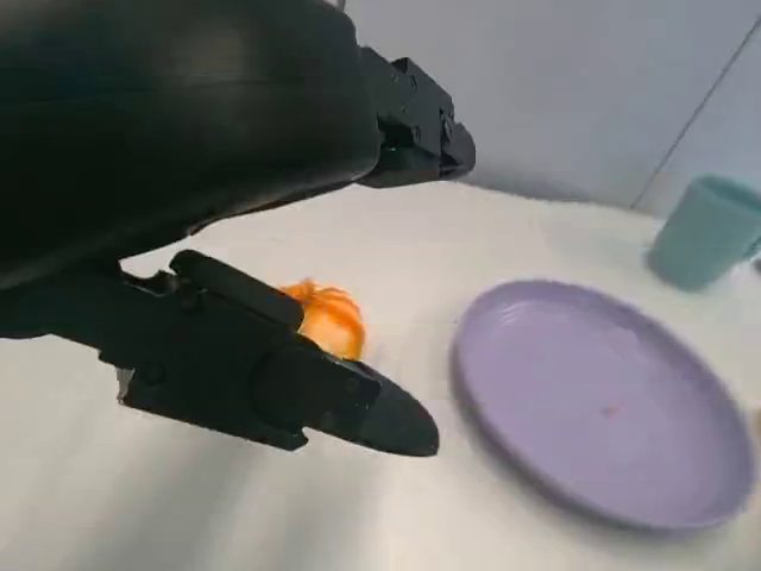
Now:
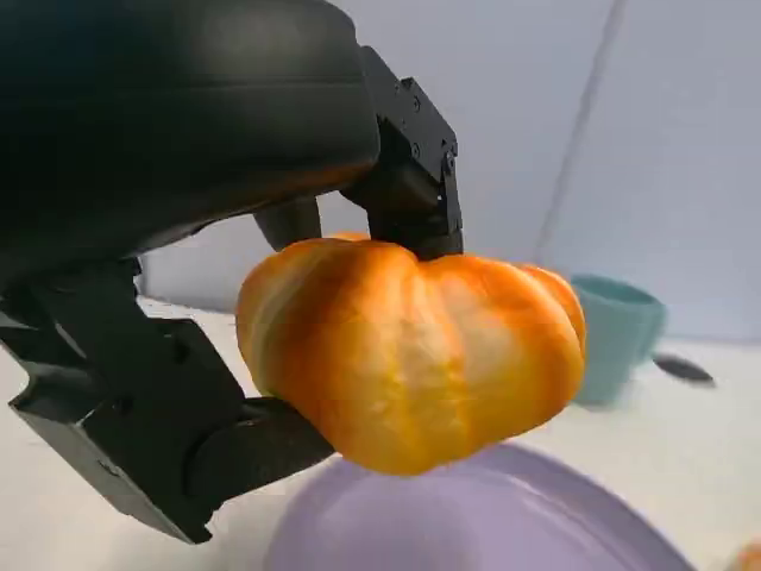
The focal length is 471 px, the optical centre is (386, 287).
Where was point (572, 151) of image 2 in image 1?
[746, 51]
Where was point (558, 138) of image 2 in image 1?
[736, 36]
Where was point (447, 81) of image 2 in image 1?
out of view
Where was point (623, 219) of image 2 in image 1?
out of view
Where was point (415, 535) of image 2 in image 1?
[543, 347]
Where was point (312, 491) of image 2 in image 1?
[481, 306]
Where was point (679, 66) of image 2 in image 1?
out of view
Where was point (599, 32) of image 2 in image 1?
out of view
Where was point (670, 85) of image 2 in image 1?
out of view
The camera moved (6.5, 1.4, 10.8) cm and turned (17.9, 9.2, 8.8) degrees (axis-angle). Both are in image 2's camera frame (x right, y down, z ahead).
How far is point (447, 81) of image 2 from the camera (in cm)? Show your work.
In image 1: out of view, so can't triangulate
Depth ~ 41.8 cm
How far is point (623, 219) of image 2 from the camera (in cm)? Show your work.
In image 1: out of view, so can't triangulate
Depth ~ 50.0 cm
